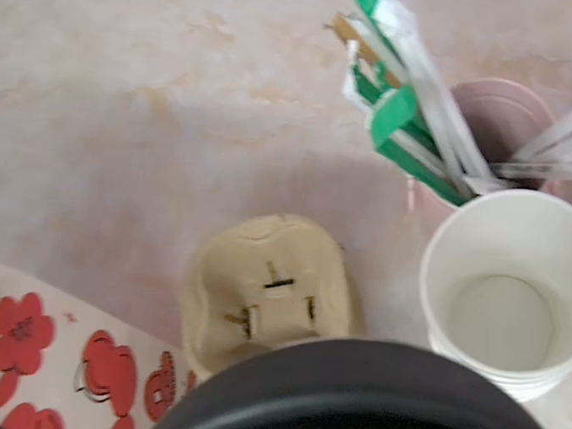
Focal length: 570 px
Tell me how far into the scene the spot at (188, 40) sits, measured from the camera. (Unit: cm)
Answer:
Approximately 63.0 cm.
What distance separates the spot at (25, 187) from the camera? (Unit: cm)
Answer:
The camera is 60.8 cm from the spot at (25, 187).
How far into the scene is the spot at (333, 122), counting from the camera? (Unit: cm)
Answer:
Roughly 54.5 cm.
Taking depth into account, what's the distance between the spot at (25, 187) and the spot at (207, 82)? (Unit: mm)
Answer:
About 205 mm, straight-line.
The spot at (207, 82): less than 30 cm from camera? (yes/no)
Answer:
No.
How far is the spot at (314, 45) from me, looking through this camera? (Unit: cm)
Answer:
About 58.6 cm from the camera.
